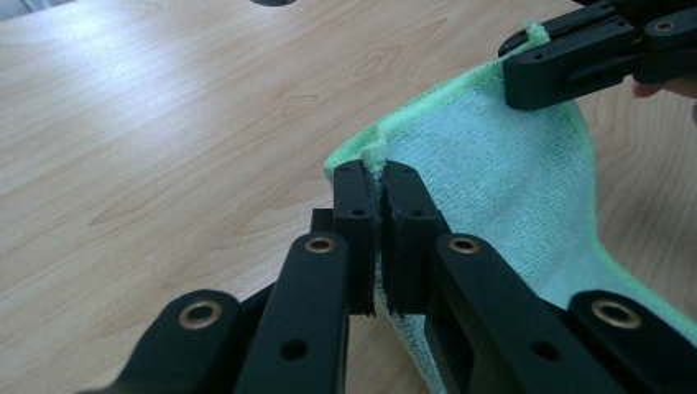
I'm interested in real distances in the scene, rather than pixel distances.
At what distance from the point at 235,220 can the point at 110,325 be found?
0.233 feet

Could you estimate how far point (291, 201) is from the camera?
200mm

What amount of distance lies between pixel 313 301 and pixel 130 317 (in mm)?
138

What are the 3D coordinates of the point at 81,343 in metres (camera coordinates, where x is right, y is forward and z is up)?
(-0.112, 0.149, -0.062)

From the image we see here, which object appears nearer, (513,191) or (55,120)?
(513,191)

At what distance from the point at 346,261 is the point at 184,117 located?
0.202 meters

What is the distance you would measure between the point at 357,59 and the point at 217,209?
166 millimetres

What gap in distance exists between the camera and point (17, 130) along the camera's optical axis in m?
0.209

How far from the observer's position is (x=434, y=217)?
7.7 centimetres

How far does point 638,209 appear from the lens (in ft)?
0.730

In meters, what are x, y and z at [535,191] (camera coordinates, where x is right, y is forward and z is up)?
(0.079, 0.151, 0.003)

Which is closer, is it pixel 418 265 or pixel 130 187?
pixel 418 265

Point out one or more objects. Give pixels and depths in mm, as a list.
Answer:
- cloth [493,164]: 137 mm

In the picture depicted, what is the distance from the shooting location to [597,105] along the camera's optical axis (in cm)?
27.9

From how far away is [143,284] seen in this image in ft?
0.542

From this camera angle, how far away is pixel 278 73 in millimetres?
263

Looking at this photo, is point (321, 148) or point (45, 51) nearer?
point (321, 148)

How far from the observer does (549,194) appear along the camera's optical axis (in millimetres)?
155
